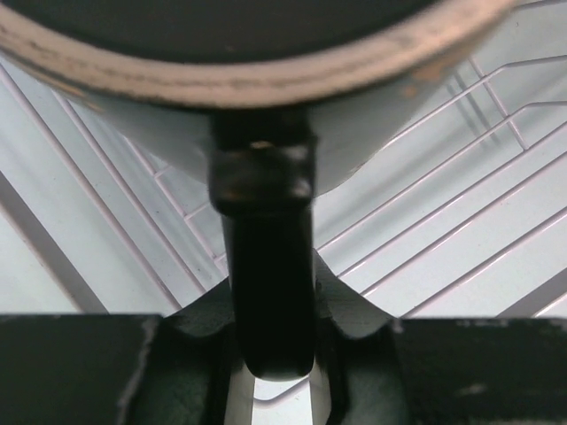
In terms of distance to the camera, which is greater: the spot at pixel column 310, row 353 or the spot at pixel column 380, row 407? spot at pixel column 310, row 353
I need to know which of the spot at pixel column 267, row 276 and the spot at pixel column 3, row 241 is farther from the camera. spot at pixel column 3, row 241
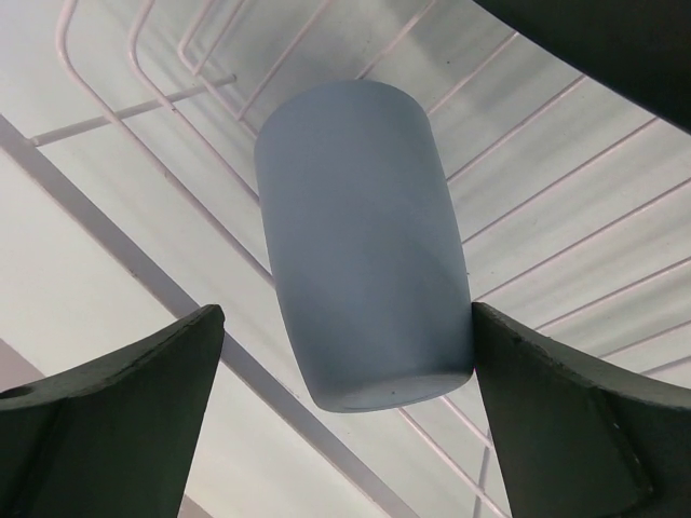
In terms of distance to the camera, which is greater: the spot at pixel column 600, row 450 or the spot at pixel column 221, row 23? spot at pixel column 221, row 23
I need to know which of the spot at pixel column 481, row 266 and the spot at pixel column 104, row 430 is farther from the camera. spot at pixel column 481, row 266
